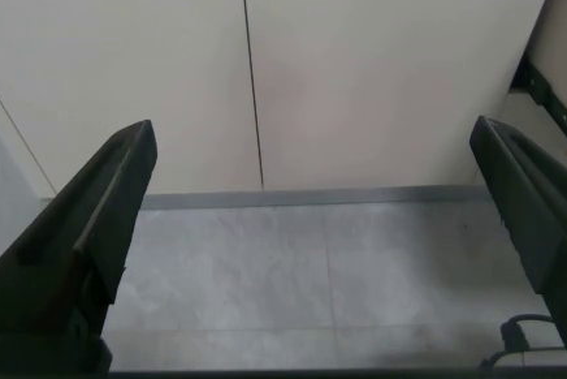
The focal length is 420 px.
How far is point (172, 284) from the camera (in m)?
0.83
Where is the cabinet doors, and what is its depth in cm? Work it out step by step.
Position in the image: (260, 30)
Edges: (251, 50), (522, 50)
Span in the image = 522 - 251 = 271 px
Actual span ~ 41.0 cm
Distance from the camera = focal length * actual span / span in the image = 420 * 41.0 / 271 = 63.5 cm
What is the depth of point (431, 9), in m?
0.58
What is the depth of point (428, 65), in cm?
64.4
